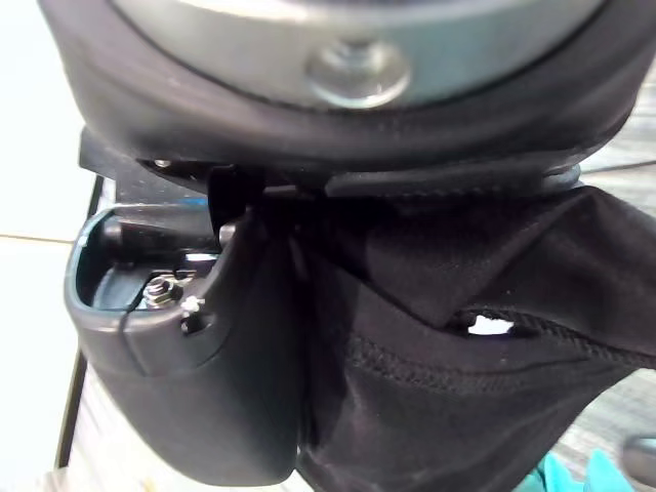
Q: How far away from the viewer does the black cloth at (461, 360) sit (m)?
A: 0.074 m
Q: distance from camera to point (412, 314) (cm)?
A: 7.5 cm
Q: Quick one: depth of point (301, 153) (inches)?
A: 2.0 in
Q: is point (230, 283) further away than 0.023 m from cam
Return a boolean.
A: true
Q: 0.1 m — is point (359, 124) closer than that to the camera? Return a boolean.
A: true
